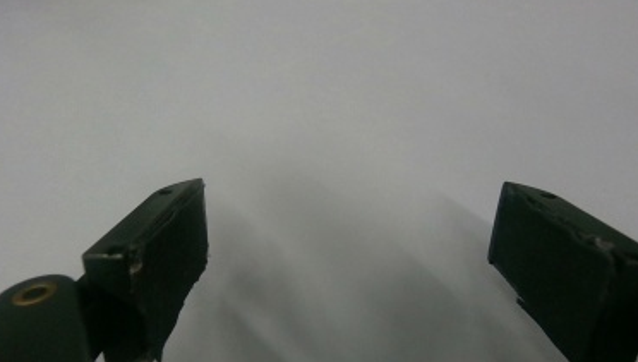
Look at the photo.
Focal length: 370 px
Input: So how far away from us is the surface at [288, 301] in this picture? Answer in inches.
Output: 4.9 inches
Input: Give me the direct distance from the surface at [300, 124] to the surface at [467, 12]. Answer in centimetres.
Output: 13.0 centimetres
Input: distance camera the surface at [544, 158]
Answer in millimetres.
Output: 163 millimetres
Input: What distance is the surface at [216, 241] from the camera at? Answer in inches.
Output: 5.3 inches
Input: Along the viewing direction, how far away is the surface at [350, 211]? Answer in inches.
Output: 5.7 inches
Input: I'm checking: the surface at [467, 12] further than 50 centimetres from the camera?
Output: no
